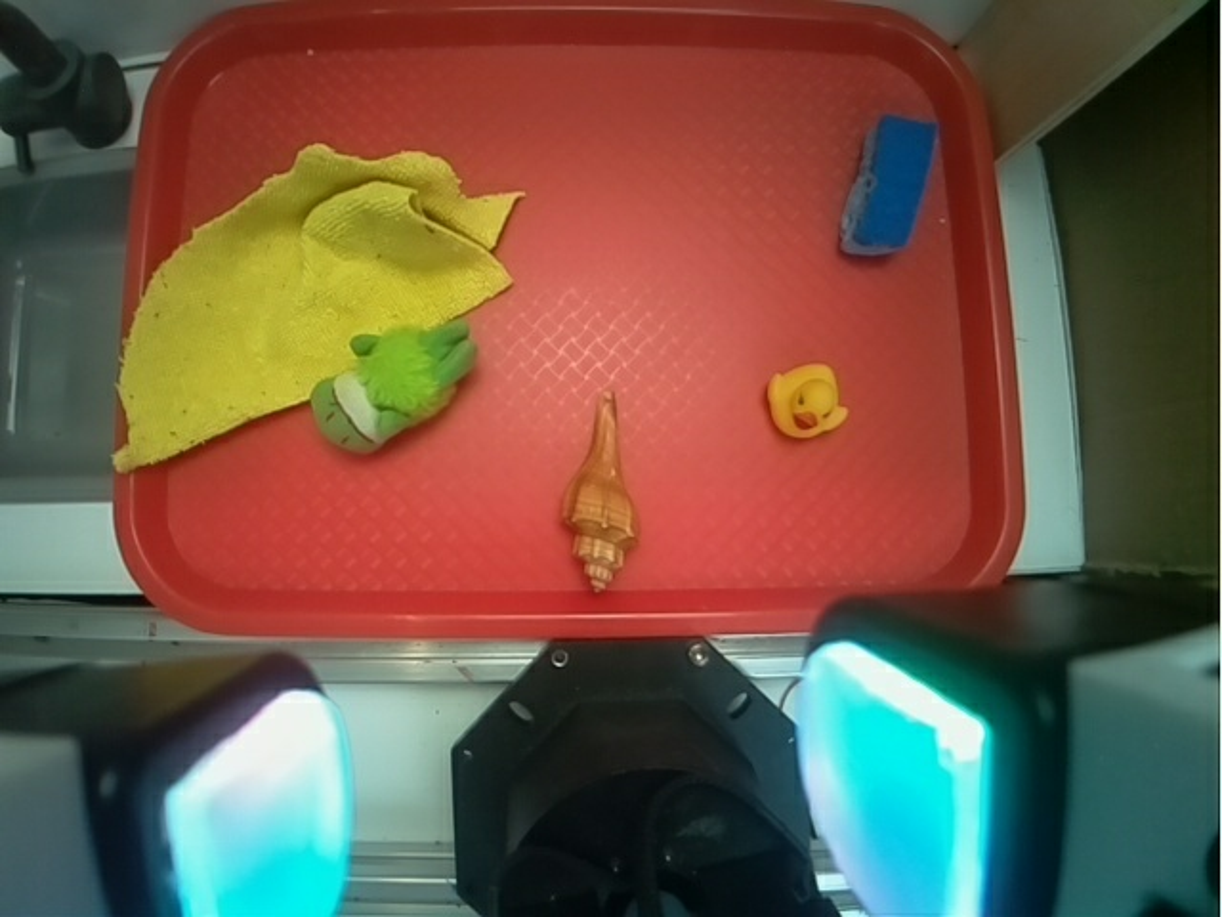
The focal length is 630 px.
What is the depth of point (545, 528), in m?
0.282
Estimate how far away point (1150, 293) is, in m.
0.255
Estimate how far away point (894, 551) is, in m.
0.286
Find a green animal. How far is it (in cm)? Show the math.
Pixel: (405, 377)
Endpoints: (318, 421), (468, 333)
Apparent size = √((468 - 318)² + (421 - 333)²) = 174 px
Real size ≈ 7.1 cm
Depth = focal length · real size / apparent size = 630 · 7.1 / 174 = 25.7 cm
